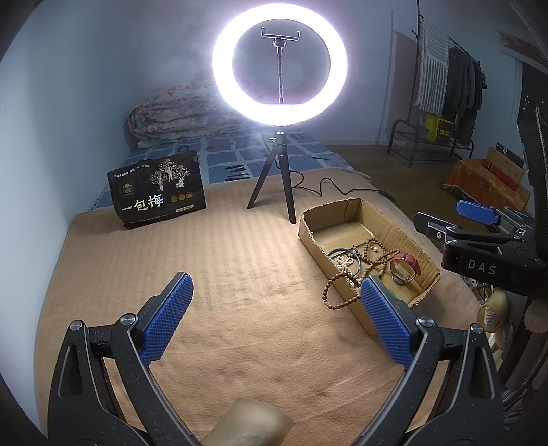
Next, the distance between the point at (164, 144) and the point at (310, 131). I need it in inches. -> 49.6 in
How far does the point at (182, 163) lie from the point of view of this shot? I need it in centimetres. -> 45.0 cm
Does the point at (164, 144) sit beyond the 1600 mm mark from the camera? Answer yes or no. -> No
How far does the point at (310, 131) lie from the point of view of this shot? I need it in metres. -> 1.770 m
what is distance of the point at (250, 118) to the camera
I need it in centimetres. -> 38.5 cm
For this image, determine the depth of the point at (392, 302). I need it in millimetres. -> 77 mm
